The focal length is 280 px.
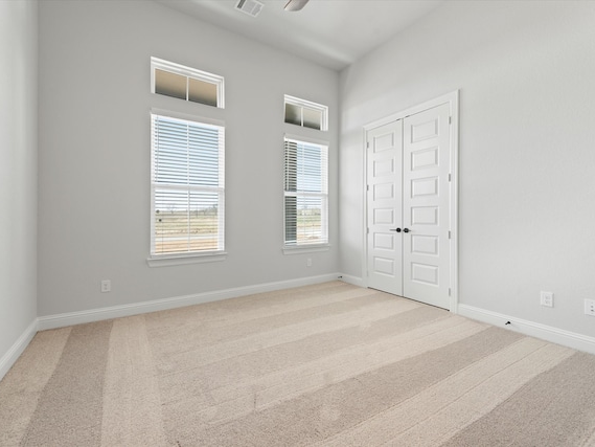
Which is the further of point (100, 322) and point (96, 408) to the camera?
point (100, 322)

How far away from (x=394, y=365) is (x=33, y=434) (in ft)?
6.92

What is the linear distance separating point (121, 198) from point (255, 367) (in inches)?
89.9

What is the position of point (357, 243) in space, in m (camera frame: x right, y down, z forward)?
(0.94, 0.31, 4.48)

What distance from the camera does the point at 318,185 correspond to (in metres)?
4.63

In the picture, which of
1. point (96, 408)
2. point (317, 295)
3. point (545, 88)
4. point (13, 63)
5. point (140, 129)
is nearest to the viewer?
point (96, 408)

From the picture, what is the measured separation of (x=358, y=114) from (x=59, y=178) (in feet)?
13.0

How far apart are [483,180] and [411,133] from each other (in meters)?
1.09

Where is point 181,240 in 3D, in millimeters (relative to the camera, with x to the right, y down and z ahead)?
(-1415, 201, 3324)

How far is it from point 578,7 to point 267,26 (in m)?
3.08

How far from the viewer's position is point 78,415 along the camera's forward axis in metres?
1.45

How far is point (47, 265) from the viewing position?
2.60m

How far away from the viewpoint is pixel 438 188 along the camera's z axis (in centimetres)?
336

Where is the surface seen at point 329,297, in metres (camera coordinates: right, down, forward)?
(0.43, 0.99, 3.74)

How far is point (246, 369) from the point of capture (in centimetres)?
198

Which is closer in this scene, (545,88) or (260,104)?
(545,88)

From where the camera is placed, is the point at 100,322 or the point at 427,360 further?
the point at 100,322

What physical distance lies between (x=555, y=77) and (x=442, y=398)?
2.80m

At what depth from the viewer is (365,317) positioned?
9.90 feet

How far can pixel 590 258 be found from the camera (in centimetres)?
233

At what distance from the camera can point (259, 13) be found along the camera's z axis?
335 centimetres

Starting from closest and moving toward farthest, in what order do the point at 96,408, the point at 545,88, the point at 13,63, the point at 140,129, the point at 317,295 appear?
the point at 96,408, the point at 13,63, the point at 545,88, the point at 140,129, the point at 317,295

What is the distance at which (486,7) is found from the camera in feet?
9.65
